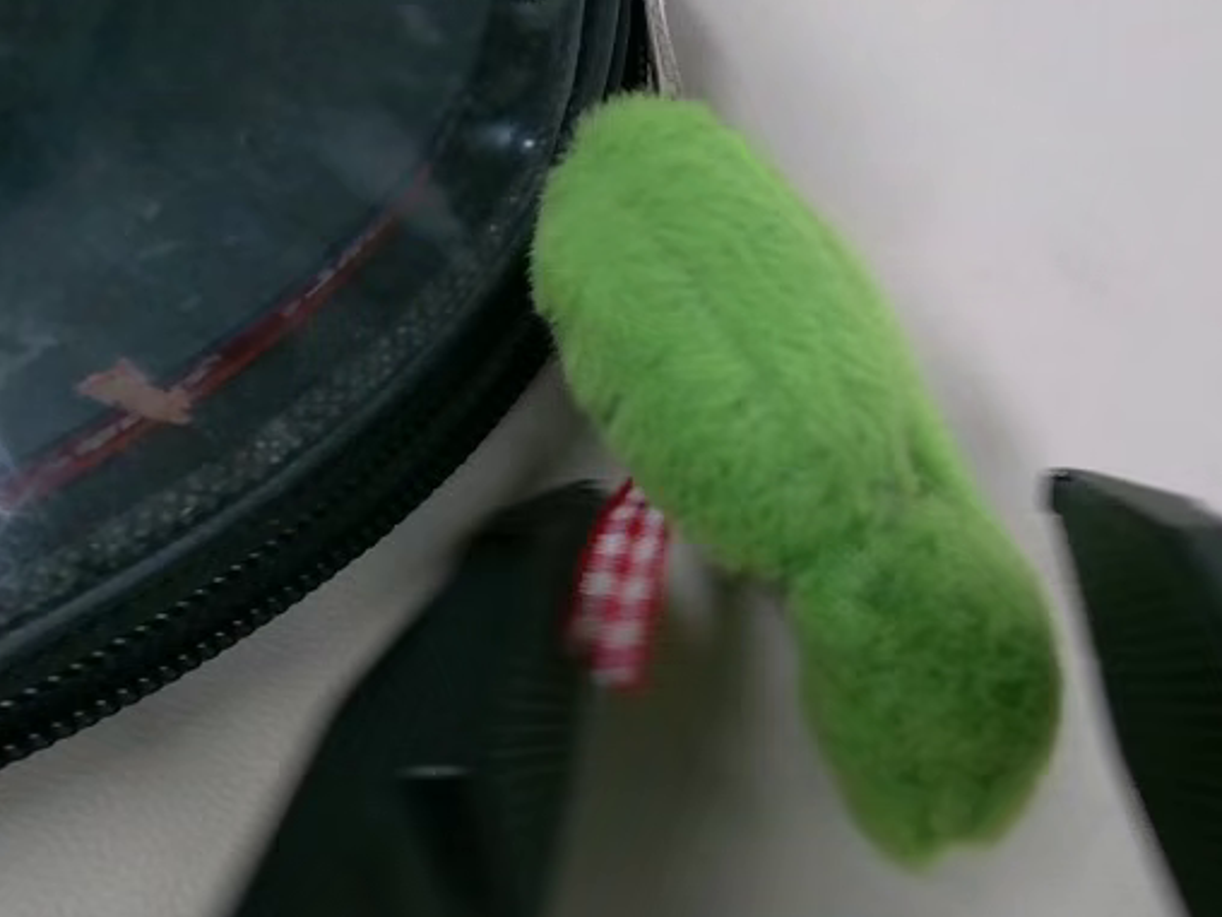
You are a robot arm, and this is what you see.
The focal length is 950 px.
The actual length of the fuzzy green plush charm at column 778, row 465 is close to 79 mm.
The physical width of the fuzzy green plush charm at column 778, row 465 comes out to 28 mm.
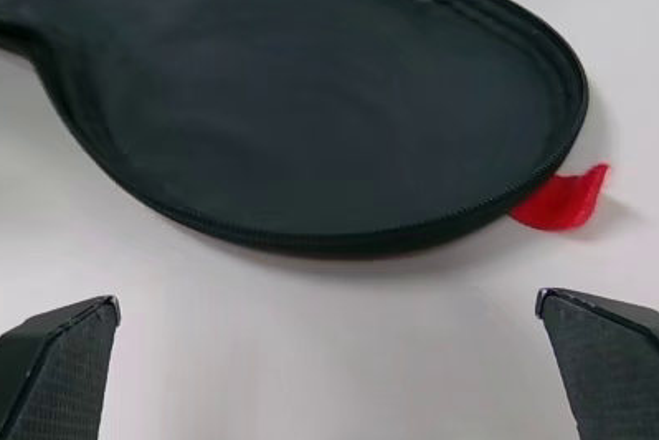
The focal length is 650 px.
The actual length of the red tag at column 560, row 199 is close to 28 mm.
